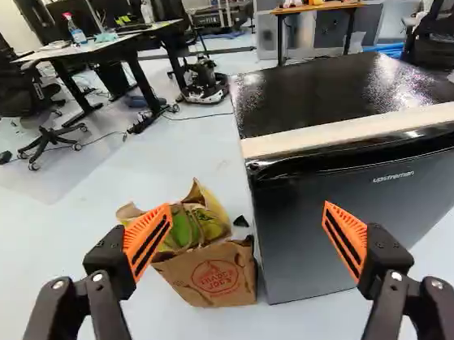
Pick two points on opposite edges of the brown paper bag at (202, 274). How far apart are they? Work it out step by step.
Actual size ≈ 33.5 cm
Edges: (164, 279), (255, 269)
Size in pixels = √((255 - 164)² + (279 - 269)²) = 92 px
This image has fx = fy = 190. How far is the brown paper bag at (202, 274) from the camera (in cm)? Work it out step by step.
Distance from the camera = focal length × actual size / size in pixels = 190 × 33.5 / 92 = 69.2 cm
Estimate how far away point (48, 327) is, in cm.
8.0
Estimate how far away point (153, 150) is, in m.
1.687
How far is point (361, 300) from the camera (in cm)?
75.9
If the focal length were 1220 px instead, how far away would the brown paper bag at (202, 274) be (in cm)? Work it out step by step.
Distance from the camera = focal length × actual size / size in pixels = 1220 × 33.5 / 92 = 444.2 cm
